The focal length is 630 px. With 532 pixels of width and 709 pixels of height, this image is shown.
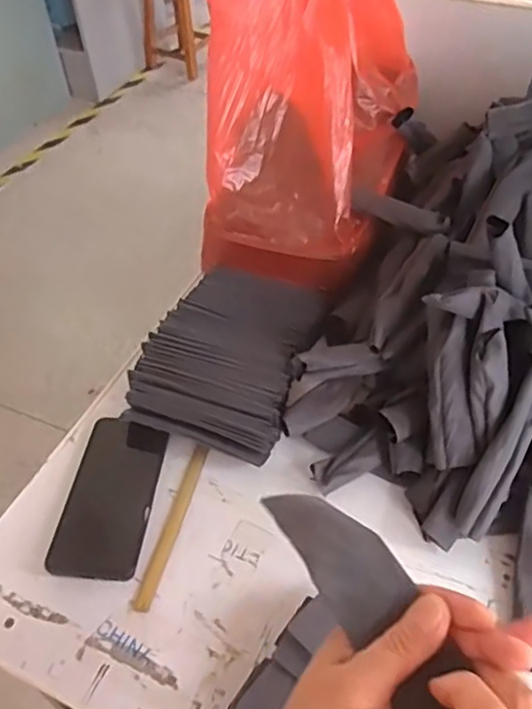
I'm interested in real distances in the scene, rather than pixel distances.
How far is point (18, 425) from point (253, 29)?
119.6 centimetres

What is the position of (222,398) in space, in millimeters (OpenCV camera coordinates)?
(-44, 44, 634)

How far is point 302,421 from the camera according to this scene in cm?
62.7

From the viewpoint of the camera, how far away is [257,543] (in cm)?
57.9

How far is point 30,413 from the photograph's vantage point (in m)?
1.578

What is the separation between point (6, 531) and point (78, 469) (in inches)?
3.23

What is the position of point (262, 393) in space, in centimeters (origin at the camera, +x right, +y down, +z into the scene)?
(-0.4, 3.8, 63.2)

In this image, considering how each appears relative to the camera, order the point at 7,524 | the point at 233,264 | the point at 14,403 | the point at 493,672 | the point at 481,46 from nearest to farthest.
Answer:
the point at 493,672 → the point at 7,524 → the point at 233,264 → the point at 481,46 → the point at 14,403

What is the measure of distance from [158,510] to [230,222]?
0.324 meters

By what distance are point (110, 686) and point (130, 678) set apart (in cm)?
1.6

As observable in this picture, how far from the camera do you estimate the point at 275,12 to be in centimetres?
64.8

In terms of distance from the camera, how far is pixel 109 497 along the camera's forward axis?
60.4cm

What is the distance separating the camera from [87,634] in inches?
20.94

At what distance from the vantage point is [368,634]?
0.329 m

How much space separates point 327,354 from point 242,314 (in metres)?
0.108

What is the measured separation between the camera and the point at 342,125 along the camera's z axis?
0.651 metres

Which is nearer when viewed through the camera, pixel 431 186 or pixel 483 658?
pixel 483 658

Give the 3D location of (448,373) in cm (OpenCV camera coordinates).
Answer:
(16.1, 1.6, 55.3)

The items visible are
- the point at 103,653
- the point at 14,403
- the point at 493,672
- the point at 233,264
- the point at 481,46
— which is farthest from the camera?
the point at 14,403

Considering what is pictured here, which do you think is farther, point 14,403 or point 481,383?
point 14,403

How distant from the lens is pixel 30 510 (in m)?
0.604

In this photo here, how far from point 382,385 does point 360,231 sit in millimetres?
191

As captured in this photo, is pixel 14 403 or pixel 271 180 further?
pixel 14 403
